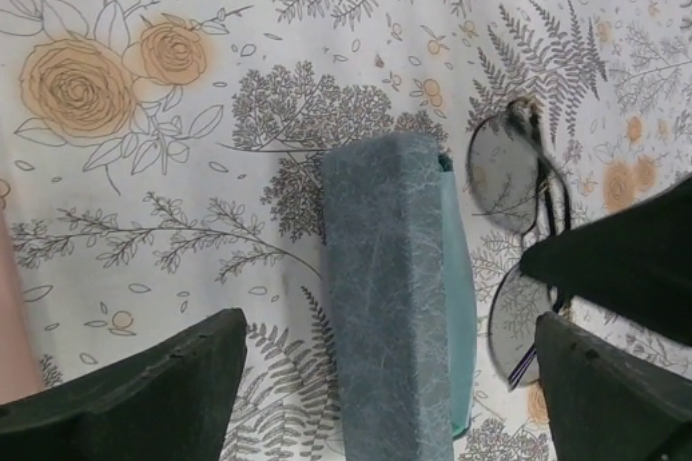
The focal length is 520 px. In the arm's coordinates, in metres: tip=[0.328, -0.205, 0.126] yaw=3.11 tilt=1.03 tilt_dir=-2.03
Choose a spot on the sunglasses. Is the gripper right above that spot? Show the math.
Sunglasses: pixel (504, 177)
Going straight down, the gripper lands at: (247, 302)
Offset right in the picture ≈ 0.167 m
Offset up in the picture ≈ 0.078 m
Picture right, in the arm's axes = (cos(yaw), sin(yaw)) = (cos(3.11), sin(3.11)) = (-1.000, 0.032)
Picture up, in the arm's axes = (-sin(yaw), cos(yaw)) = (-0.032, -1.000)
Move = offset right · picture right + offset up · picture up = 0.167 · (-1.000, 0.032) + 0.078 · (-0.032, -1.000) = (-0.169, -0.073) m
Goal = tip + move = (0.328, -0.205) + (-0.169, -0.073) = (0.159, -0.278) m
Length of the move = √((-0.169)² + (-0.073)²) = 0.184 m
Lined up (within 0.02 m)? 0.184 ≥ 0.02, so no
